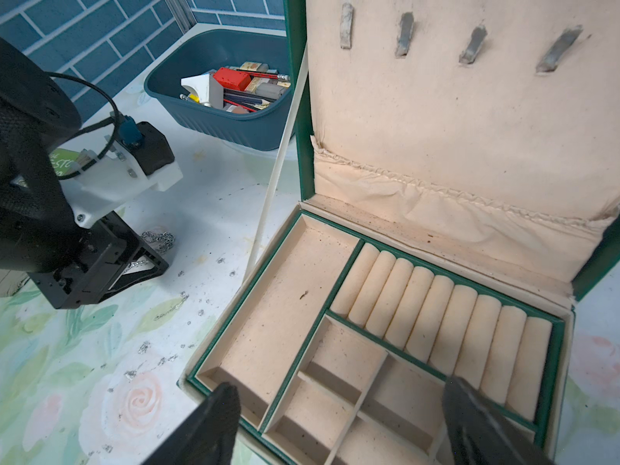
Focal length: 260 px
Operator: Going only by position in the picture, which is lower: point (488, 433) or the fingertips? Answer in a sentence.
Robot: Point (488, 433) is lower in the picture.
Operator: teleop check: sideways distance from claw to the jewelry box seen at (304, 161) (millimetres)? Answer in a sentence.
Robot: The side-to-side move that centers the gripper on the jewelry box seen at (304, 161) is 29 millimeters to the left.
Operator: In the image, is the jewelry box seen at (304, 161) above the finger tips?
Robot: Yes.
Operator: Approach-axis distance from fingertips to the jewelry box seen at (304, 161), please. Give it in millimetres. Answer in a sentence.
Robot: The approach-axis offset between the TCP and the jewelry box seen at (304, 161) is 180 millimeters.
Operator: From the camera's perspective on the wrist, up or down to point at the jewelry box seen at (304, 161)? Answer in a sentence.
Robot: Aiming the end effector at the jewelry box seen at (304, 161) requires, in the camera image, a move up.
